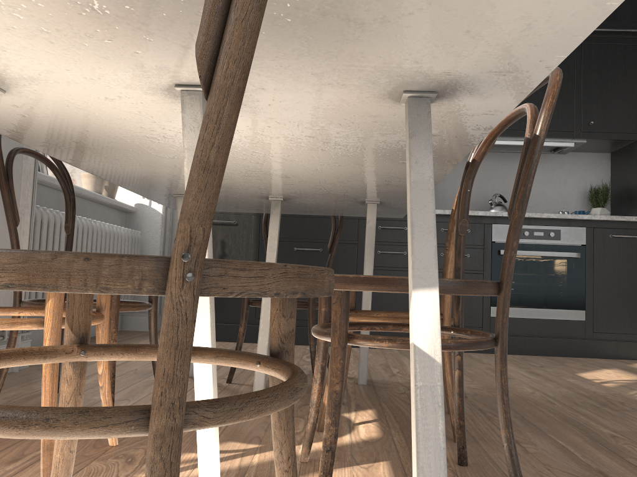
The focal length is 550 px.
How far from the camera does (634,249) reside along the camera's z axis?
368 centimetres

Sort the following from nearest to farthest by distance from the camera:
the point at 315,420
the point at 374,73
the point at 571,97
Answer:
the point at 374,73
the point at 315,420
the point at 571,97

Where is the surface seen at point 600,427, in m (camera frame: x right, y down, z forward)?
(0.91, 0.60, 1.78)

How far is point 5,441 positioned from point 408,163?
4.08ft

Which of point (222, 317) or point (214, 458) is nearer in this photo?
point (214, 458)

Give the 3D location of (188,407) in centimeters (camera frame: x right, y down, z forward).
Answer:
(-10, 12, 41)

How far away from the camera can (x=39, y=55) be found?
0.81 metres

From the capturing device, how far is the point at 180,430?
39 centimetres

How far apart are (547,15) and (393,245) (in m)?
3.13

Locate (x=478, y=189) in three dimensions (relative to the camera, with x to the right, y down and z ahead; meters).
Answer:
(1.26, -0.43, 4.35)

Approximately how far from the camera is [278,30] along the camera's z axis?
69 centimetres

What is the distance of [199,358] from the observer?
29.2 inches

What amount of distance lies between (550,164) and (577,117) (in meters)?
0.48

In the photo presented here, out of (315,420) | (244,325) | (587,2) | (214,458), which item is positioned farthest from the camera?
(244,325)

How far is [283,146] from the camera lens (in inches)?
51.3

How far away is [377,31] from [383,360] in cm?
263

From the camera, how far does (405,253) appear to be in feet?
12.2

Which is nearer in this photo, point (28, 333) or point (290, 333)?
point (290, 333)

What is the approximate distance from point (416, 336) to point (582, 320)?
337cm

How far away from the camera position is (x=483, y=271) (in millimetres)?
3706

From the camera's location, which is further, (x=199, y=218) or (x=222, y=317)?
(x=222, y=317)

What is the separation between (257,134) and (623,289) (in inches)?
131

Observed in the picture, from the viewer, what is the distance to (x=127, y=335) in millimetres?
3864
